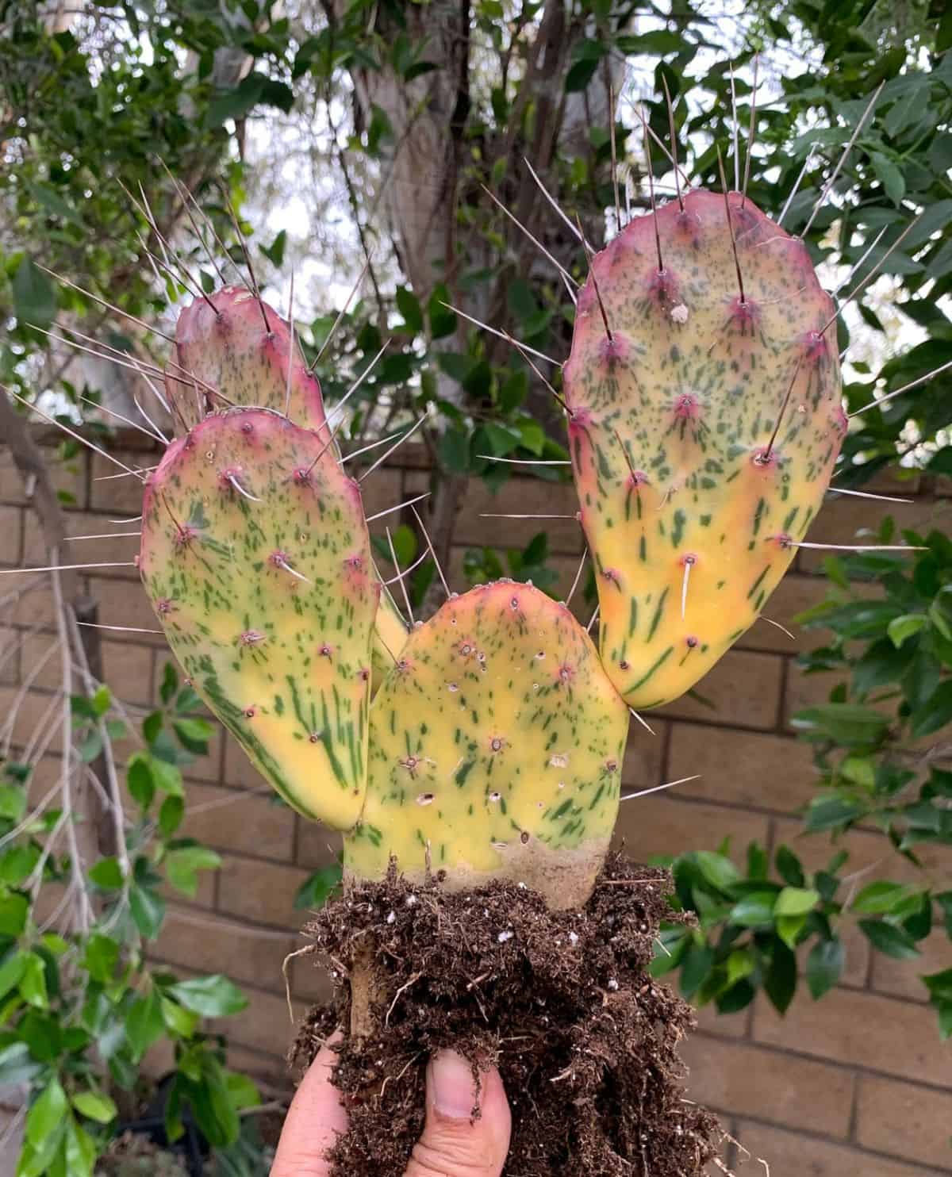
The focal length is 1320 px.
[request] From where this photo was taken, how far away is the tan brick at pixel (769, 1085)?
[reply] 8.6 ft
